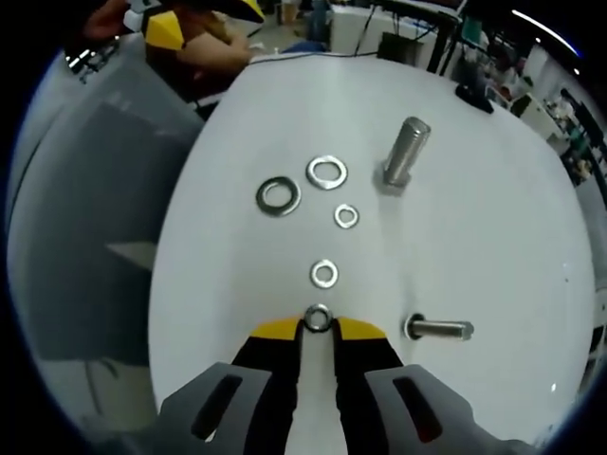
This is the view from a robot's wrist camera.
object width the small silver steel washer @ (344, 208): 2 cm
